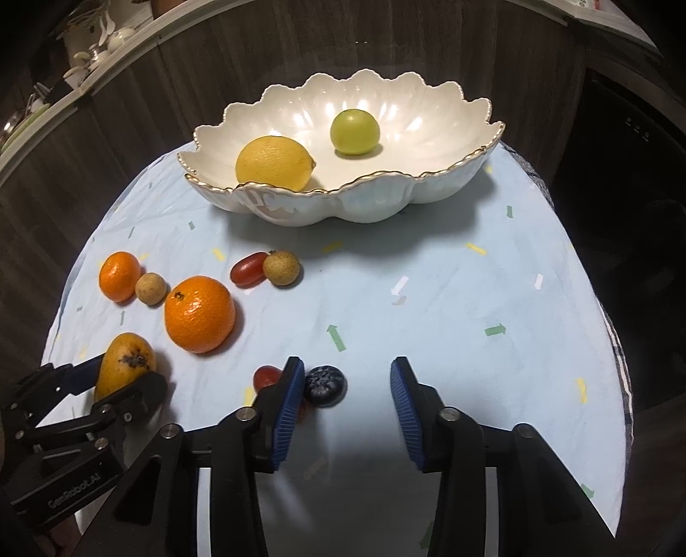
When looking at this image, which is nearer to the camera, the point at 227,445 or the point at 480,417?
the point at 227,445

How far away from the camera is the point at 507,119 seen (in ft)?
1.420

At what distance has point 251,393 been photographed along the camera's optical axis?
0.130 metres

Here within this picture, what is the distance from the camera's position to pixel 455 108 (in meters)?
0.201

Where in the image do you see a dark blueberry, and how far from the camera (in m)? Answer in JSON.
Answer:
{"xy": [325, 384], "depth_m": 0.120}

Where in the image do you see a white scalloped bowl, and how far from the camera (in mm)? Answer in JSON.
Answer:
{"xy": [450, 189], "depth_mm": 146}

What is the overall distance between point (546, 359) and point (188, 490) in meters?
0.170

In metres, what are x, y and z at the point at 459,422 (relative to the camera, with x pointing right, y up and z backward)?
(0.035, -0.039, -0.069)

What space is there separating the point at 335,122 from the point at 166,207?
0.210 metres

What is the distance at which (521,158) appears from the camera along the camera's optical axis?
23.7cm

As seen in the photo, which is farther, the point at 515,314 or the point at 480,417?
the point at 515,314

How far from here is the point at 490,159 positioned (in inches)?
8.51

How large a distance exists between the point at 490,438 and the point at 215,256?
0.680 feet

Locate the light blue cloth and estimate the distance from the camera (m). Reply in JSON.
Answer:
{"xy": [472, 300], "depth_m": 0.143}

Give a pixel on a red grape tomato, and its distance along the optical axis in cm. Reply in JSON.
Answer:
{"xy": [266, 377], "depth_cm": 12.1}

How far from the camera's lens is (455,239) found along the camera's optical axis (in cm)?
16.9

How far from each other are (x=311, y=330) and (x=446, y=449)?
0.101 meters

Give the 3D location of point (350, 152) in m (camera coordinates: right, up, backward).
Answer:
(0.004, 0.134, -0.222)

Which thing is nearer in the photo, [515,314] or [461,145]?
[515,314]

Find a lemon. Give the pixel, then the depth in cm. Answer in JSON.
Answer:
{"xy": [275, 162], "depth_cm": 16.6}

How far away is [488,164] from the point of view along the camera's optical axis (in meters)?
0.212

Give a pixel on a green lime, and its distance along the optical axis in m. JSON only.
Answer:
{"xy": [355, 131], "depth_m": 0.205}

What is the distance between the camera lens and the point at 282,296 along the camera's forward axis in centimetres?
16.2
